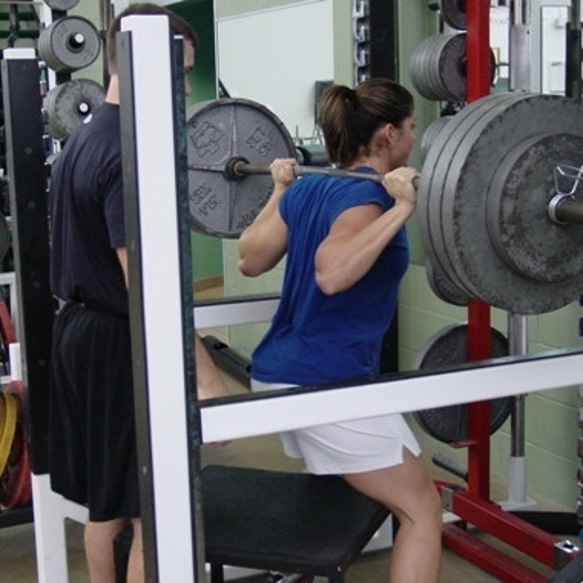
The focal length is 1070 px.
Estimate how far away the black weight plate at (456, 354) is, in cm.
268.8
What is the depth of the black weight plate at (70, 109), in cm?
400.4
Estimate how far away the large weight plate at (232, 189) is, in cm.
257.6
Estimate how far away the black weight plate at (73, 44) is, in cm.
394.1
